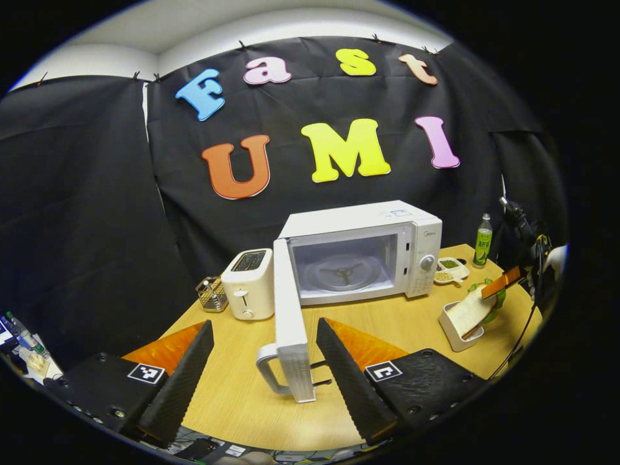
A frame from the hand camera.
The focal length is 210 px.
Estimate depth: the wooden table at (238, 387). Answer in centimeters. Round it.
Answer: It's roughly 28 centimeters from the lens.
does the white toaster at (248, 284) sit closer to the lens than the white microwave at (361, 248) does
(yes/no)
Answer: Yes
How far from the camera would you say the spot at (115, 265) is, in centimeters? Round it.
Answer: I'd estimate 52 centimeters.
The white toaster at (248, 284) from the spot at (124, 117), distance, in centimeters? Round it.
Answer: They're about 100 centimeters apart.
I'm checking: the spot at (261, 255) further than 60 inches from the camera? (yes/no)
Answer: No
